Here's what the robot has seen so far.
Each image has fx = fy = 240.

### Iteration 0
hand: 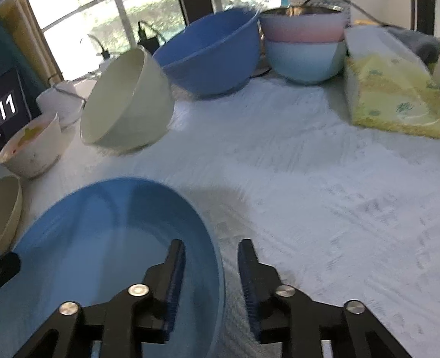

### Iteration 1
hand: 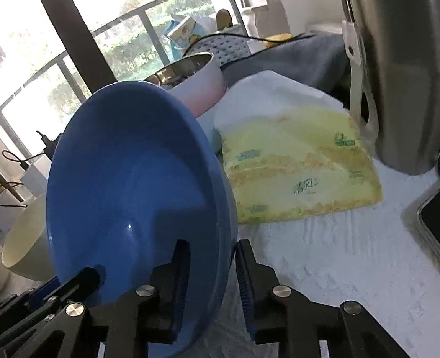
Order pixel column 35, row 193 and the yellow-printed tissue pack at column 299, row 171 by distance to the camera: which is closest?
the yellow-printed tissue pack at column 299, row 171
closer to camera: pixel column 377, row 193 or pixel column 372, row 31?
pixel column 372, row 31
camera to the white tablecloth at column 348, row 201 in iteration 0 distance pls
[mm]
153 mm
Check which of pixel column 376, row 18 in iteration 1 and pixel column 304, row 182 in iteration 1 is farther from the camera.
pixel column 304, row 182 in iteration 1
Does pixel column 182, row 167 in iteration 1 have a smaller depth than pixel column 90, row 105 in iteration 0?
yes
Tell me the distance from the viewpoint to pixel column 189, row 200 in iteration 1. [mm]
159 mm
